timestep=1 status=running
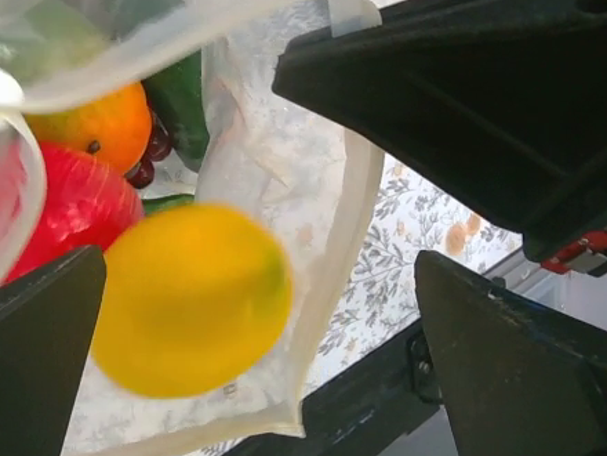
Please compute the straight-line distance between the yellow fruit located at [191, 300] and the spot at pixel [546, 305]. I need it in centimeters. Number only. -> 78.8
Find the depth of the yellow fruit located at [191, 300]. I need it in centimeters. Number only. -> 17.8
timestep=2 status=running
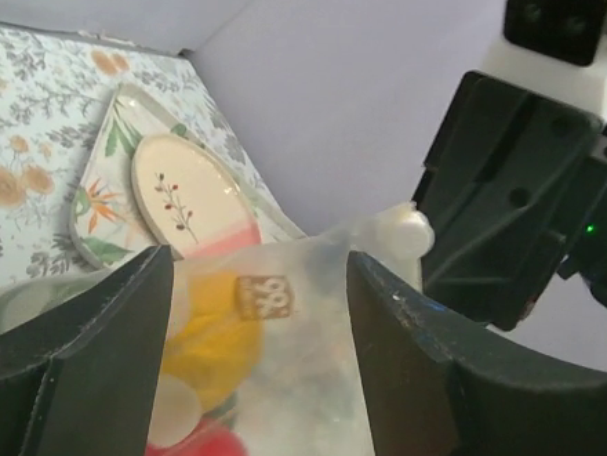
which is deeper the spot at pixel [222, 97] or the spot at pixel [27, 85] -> spot at pixel [222, 97]
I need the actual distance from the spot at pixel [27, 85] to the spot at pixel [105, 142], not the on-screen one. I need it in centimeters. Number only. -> 9.5
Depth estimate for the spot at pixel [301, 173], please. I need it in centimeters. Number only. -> 92.1
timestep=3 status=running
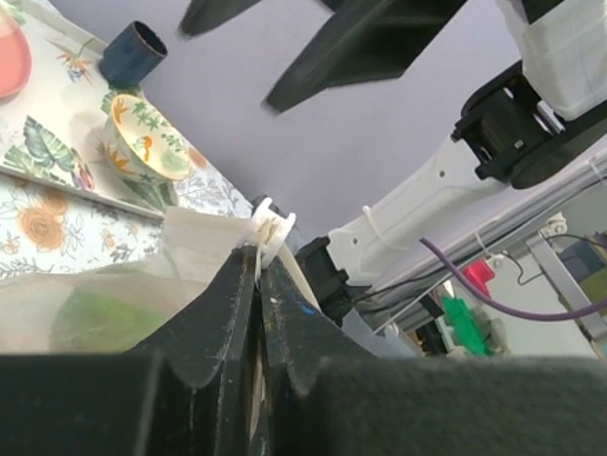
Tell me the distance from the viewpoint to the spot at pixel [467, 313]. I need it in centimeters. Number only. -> 273.0
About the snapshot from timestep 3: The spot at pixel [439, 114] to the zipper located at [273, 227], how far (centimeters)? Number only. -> 75.9
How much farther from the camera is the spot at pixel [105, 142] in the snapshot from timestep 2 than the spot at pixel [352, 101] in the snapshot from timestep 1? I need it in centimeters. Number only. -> 41.8
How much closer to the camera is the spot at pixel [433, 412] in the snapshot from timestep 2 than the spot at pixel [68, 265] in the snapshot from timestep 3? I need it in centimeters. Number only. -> 39.9
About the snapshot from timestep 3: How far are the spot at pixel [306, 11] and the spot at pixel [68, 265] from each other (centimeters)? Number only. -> 50.8
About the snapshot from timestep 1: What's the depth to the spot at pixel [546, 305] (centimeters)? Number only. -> 84.9
